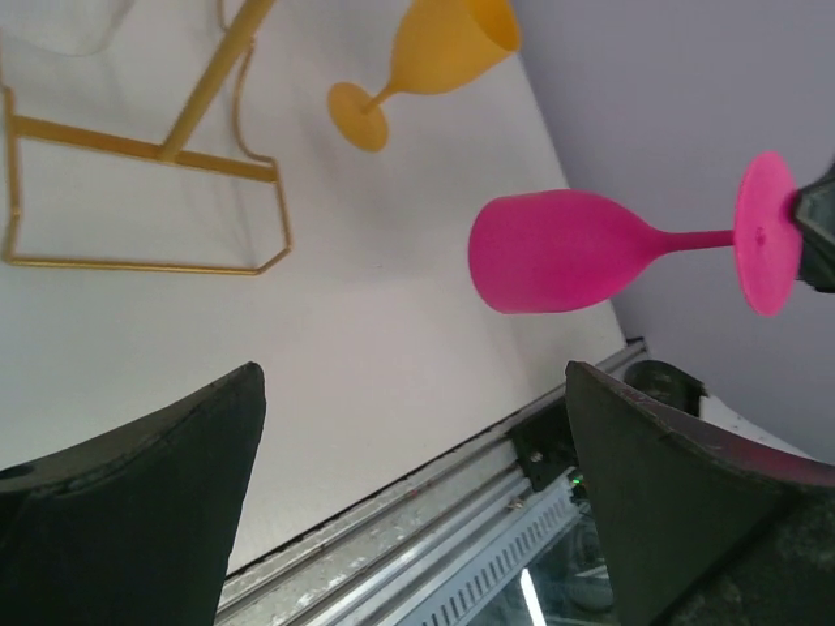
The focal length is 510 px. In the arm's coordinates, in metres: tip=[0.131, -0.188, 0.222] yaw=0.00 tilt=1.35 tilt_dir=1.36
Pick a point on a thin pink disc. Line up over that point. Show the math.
Thin pink disc: pixel (766, 235)
Going straight down, the gripper lands at: (166, 451)
Error right in the image ≈ 0.156 m
Error up in the image ≈ 0.080 m
Image right, in the arm's axes = (cos(yaw), sin(yaw)) = (cos(0.00), sin(0.00)) = (1.000, 0.000)
Image up, in the arm's axes = (-sin(yaw), cos(yaw)) = (0.000, 1.000)
Move = error right × image right + error up × image up = 0.156 × (1.000, 0.000) + 0.080 × (0.000, 1.000) = (0.156, 0.080) m
Goal = tip + move = (0.131, -0.188) + (0.156, 0.080) = (0.287, -0.108) m
Length of the move = √(0.156² + 0.080²) = 0.175 m
Lined up to begin with (within 0.02 m)? 0.175 ≥ 0.02, so no
